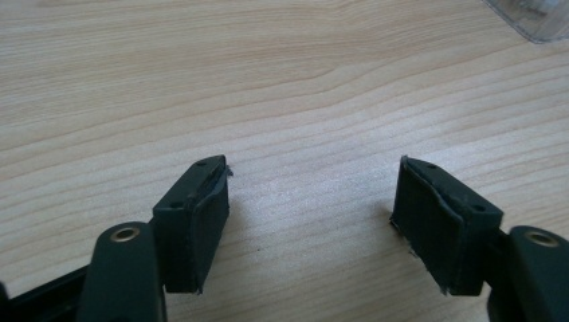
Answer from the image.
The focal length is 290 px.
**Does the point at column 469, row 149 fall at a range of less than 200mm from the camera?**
yes

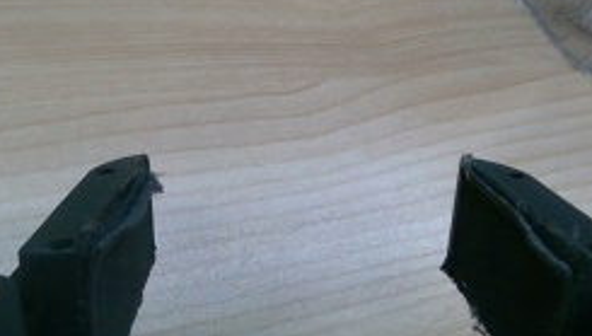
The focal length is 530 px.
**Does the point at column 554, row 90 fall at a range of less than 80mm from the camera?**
no

